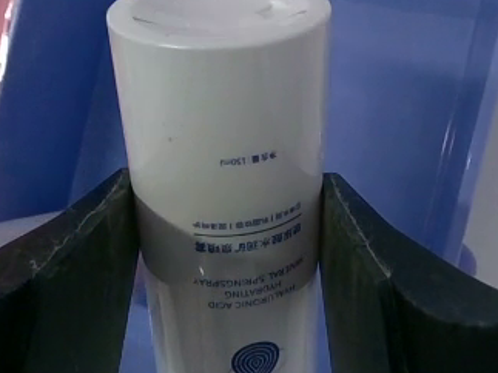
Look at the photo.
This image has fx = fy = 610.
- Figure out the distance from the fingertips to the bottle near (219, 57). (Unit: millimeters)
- 53 mm
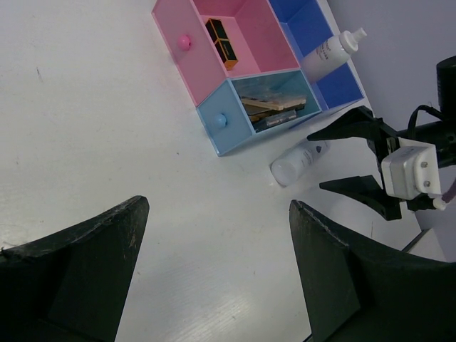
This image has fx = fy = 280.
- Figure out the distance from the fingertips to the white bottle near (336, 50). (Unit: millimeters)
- 363 mm
